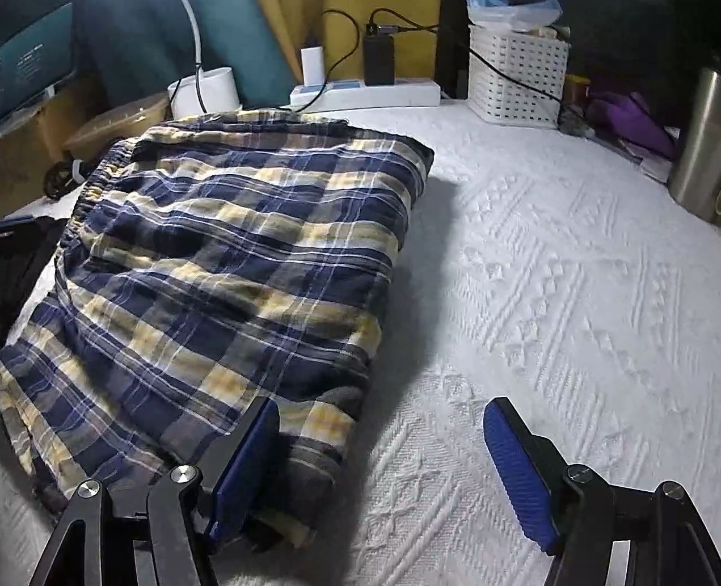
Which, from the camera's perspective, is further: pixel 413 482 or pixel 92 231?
pixel 92 231

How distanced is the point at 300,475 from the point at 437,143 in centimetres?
29.7

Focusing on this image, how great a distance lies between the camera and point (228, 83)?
373mm

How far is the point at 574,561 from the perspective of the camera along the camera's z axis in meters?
0.040

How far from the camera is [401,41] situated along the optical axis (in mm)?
355

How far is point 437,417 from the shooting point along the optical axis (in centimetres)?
13.2

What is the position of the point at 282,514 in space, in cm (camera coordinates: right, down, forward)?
(-2.6, 7.0, 9.3)

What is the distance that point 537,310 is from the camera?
164 mm

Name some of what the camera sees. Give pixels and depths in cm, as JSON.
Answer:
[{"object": "white textured cloth", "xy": [584, 322], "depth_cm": 15.6}, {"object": "plaid pants", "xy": [226, 277], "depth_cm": 16.1}]

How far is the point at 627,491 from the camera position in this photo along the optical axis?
0.187 ft

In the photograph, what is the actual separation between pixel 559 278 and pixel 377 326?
0.113m

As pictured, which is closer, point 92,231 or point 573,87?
point 92,231

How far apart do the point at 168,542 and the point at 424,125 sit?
0.380m

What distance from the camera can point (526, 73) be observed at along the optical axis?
0.942ft

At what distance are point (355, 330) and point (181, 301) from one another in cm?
8.5

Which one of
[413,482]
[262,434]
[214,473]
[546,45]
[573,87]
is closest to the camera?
[214,473]

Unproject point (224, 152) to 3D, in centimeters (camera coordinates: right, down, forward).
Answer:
(-9.8, -10.1, 22.3)

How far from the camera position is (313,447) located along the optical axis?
109 millimetres
